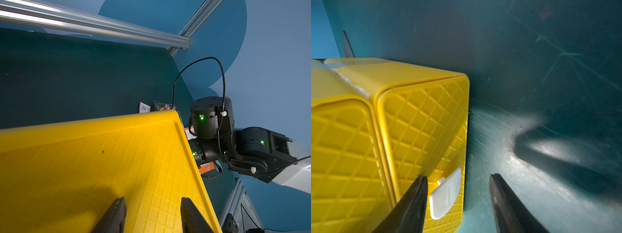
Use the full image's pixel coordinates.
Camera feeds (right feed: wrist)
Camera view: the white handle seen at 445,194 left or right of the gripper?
left
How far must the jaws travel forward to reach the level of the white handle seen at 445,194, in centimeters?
0.5
